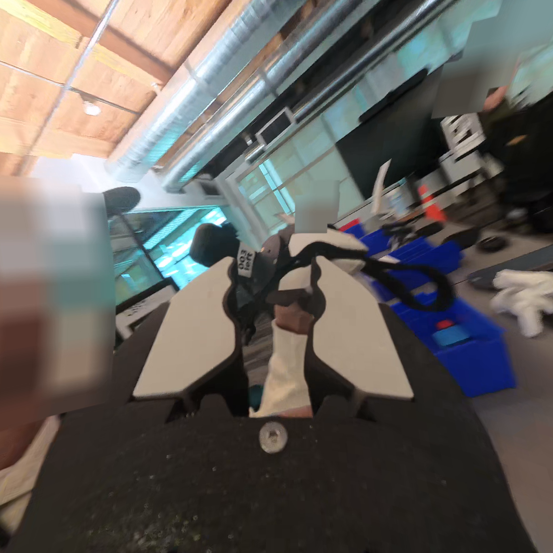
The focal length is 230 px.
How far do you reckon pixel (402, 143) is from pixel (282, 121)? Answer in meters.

Approx. 2.049 meters.

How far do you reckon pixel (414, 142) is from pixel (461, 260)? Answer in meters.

Approx. 3.191 meters.

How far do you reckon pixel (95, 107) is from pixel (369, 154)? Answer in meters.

Approx. 3.376 meters.

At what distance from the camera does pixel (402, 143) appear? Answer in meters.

Approx. 3.202 meters.

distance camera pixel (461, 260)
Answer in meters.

Approx. 0.804 meters.

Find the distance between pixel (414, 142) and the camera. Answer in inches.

Approx. 124.3 inches.

